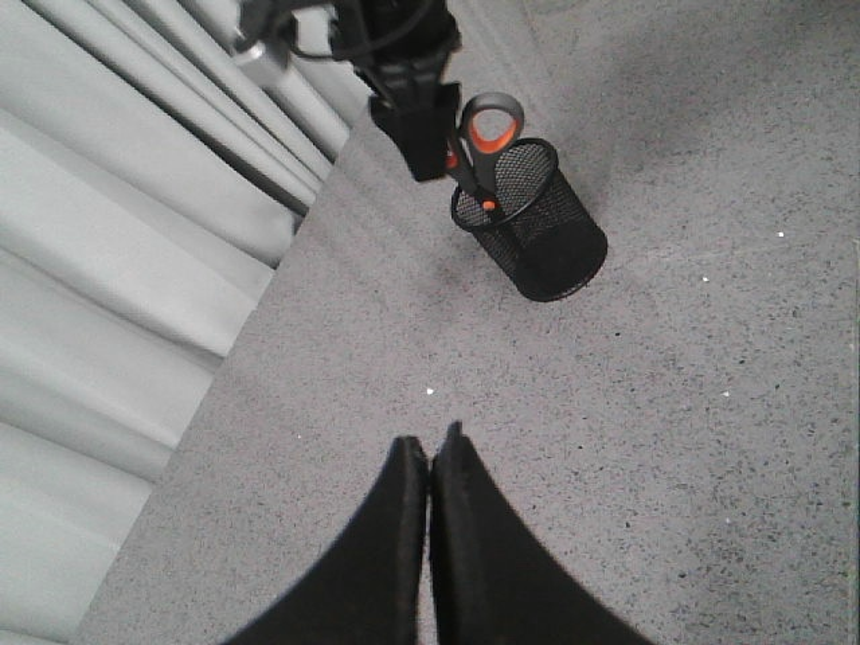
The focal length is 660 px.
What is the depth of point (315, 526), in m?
0.524
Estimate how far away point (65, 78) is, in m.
0.681
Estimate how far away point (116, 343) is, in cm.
67.9
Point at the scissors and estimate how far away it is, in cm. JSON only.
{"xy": [476, 178], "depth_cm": 46.7}
